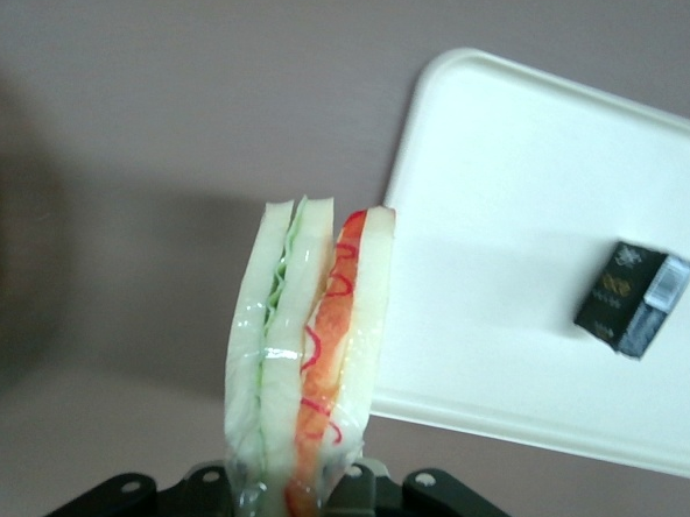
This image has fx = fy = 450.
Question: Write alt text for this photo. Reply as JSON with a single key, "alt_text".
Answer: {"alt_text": "A gripper holds a sandwich in clear wrapping beside a white tray with a small dark box on it."}

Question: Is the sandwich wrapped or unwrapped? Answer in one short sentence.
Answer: The sandwich is wrapped in clear plastic.

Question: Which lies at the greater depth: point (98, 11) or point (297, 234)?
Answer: point (98, 11)

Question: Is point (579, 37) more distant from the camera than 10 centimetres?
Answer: yes

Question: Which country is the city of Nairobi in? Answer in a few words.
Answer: Kenya

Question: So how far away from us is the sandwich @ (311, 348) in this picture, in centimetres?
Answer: 11.4

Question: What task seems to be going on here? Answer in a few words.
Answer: Picking up and moving a sandwich

